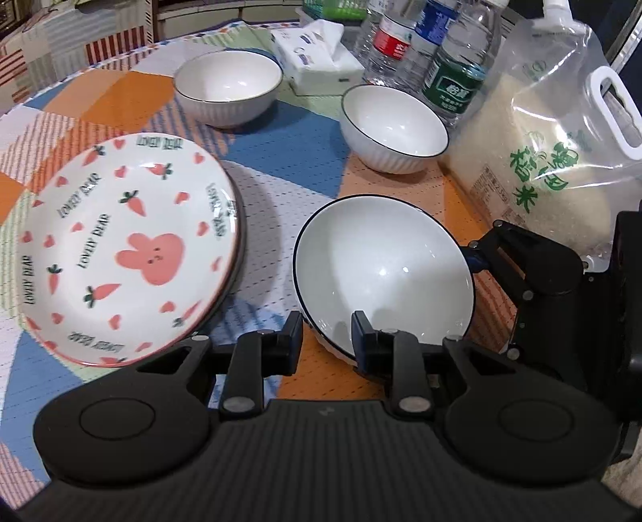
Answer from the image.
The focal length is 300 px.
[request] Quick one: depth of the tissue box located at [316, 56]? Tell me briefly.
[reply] The z-distance from the camera to the tissue box located at [316, 56] is 32.8 centimetres.
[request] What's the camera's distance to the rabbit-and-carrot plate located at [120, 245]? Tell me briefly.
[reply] The camera is separated from the rabbit-and-carrot plate located at [120, 245] by 19.7 centimetres.
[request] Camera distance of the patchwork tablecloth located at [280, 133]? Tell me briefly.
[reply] The range from the camera to the patchwork tablecloth located at [280, 133] is 31.8 centimetres.
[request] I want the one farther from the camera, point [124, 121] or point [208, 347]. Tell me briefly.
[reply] For point [124, 121] versus point [208, 347], the deeper object is point [124, 121].
